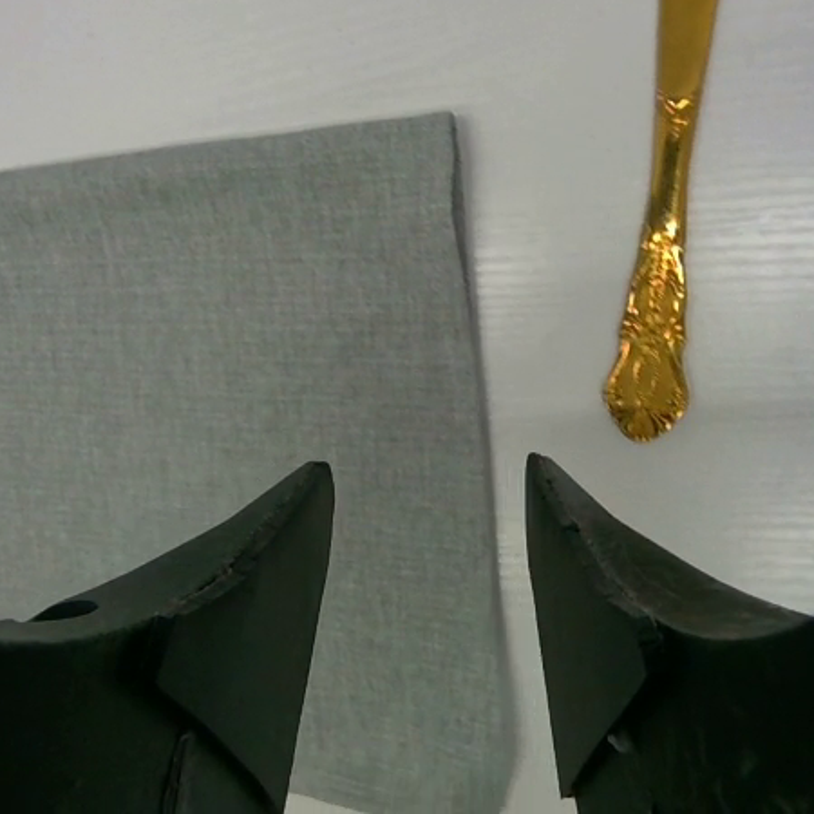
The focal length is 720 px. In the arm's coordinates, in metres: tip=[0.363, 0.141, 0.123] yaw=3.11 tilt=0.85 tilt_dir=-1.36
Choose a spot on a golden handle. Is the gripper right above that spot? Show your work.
Golden handle: at (648, 397)
Going straight down, the gripper lands at: (513, 427)
Offset right in the image: about 0.045 m
Offset up in the image: about 0.010 m
Image right, in the arm's axes = (cos(yaw), sin(yaw)) = (cos(3.11), sin(3.11)) = (-1.000, 0.032)
Image up, in the arm's axes = (-sin(yaw), cos(yaw)) = (-0.032, -1.000)
Move = offset right * image right + offset up * image up = 0.045 * (-1.000, 0.032) + 0.010 * (-0.032, -1.000) = (-0.045, -0.009) m
New position = tip + move = (0.363, 0.141) + (-0.045, -0.009) = (0.318, 0.132) m
Length of the move = sqrt((-0.045)^2 + (-0.009)^2) = 0.046 m
Lined up (within 0.02 m)? 0.046 >= 0.02, so no
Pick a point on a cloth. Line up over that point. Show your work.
Cloth: at (116, 342)
Going straight down, the gripper lands at: (513, 427)
Offset right in the image: about -0.154 m
Offset up in the image: about 0.030 m
Image right, in the arm's axes = (cos(yaw), sin(yaw)) = (cos(3.11), sin(3.11)) = (-1.000, 0.032)
Image up, in the arm's axes = (-sin(yaw), cos(yaw)) = (-0.032, -1.000)
Move = offset right * image right + offset up * image up = -0.154 * (-1.000, 0.032) + 0.030 * (-0.032, -1.000) = (0.153, -0.035) m
New position = tip + move = (0.363, 0.141) + (0.153, -0.035) = (0.516, 0.106) m
Length of the move = sqrt(0.153^2 + (-0.035)^2) = 0.157 m
Lined up to begin with (within 0.02 m)? 0.157 >= 0.02, so no
